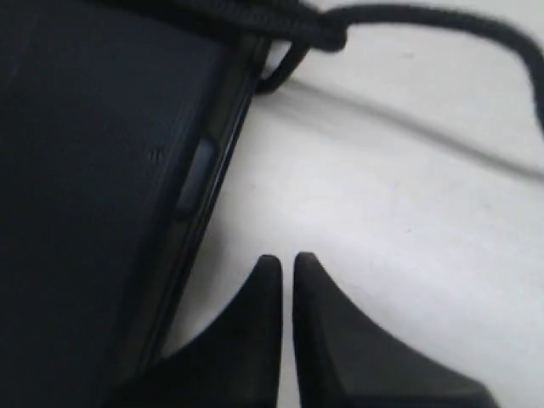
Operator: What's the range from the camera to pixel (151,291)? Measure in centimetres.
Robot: 13.3cm.
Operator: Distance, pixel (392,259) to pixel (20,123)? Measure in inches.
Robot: 5.8in.
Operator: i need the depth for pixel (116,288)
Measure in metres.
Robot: 0.129m.
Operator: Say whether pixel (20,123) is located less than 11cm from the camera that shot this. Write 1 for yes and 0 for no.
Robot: 0
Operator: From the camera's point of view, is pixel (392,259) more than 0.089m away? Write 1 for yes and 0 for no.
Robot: 1
